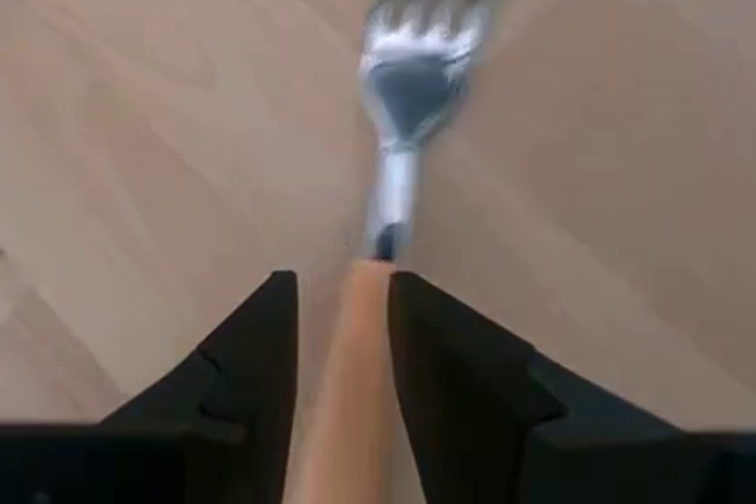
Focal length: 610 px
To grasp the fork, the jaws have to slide right.
